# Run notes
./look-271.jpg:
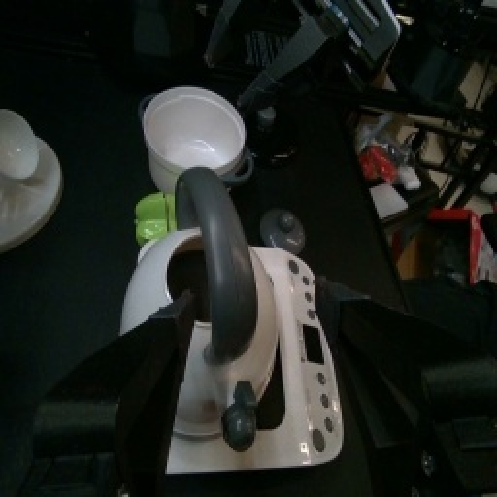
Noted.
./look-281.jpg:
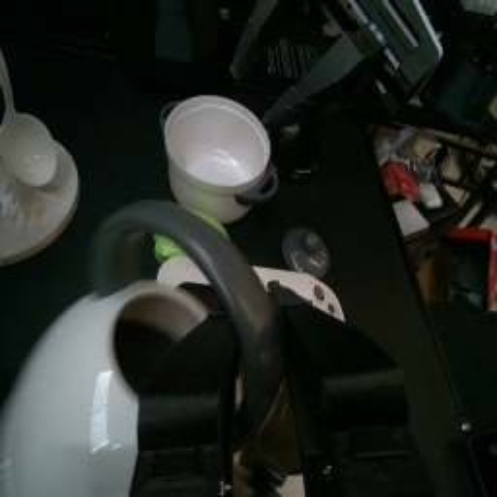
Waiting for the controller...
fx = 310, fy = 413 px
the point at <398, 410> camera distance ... 7.1 centimetres
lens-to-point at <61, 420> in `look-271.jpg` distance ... 6.9 centimetres
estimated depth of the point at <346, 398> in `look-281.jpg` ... 7.1 centimetres
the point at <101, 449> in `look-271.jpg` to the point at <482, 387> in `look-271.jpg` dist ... 9.0 centimetres
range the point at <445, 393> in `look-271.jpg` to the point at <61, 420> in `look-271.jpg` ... 9.0 centimetres
